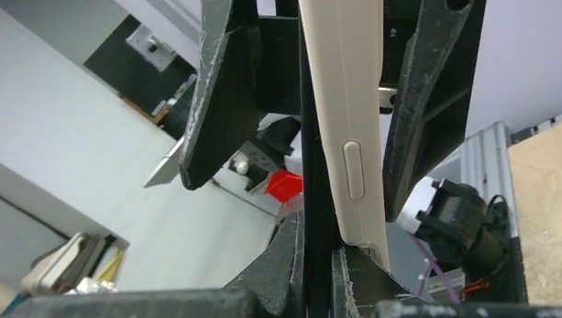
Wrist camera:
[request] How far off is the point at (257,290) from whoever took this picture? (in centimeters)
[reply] Around 7.8 cm.
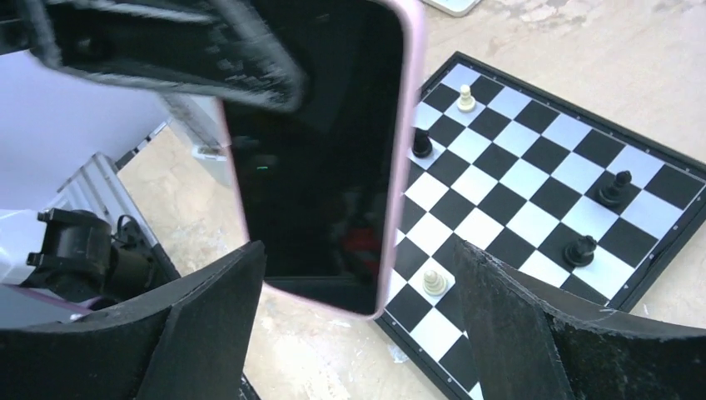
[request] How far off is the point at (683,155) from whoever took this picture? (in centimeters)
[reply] Around 33.6 cm.
